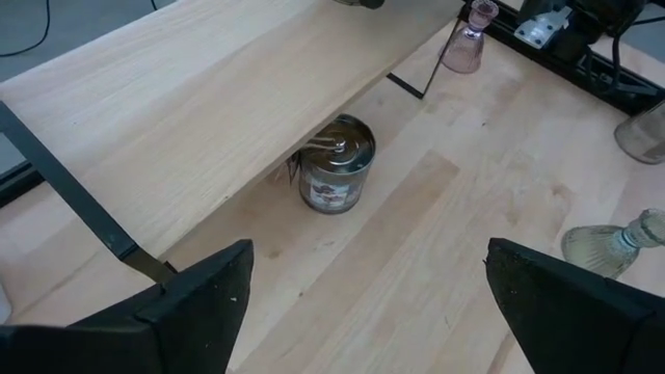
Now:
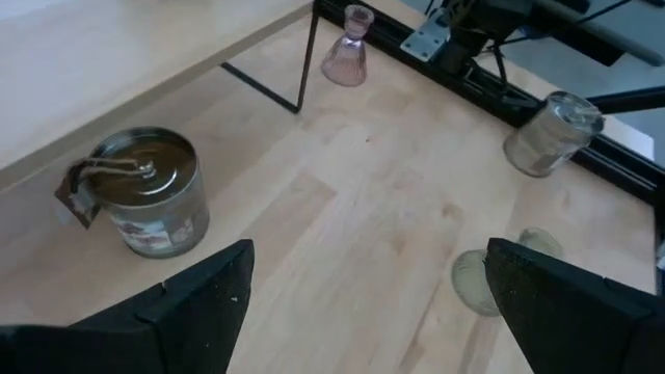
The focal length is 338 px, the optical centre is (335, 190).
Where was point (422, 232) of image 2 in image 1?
[534, 208]
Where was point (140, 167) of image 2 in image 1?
[336, 144]
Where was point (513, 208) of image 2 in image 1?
[622, 192]
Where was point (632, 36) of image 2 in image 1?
out of view
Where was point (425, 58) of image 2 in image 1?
[538, 45]
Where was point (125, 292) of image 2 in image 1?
[307, 236]
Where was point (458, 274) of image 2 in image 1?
[568, 246]
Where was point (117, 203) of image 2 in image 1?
[324, 169]
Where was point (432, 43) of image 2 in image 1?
[546, 29]
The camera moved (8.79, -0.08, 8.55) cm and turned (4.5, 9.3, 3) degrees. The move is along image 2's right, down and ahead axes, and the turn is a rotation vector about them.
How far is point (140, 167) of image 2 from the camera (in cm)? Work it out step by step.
Same point in image 1: (336, 144)
Lens distortion: small
Corrected for the turn = (336, 144) rotated by (-4.5, -9.3, -3) degrees = (279, 172)
Disparity in x = 279 - 140 = 139 px
Pixels from centre = 279 - 335 = -56 px
Depth = (focal length · move right - pixels from centre · move ahead) / disparity = (338 · 8.79 - (-56) · 8.55) / 139 = (2971.02 - (-478.8)) / 139 = 3449.82 / 139 = 24.8 cm
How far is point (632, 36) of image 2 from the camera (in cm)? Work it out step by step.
Same point in image 1: out of view, so can't triangulate
Estimated depth ≈ 64.0 cm
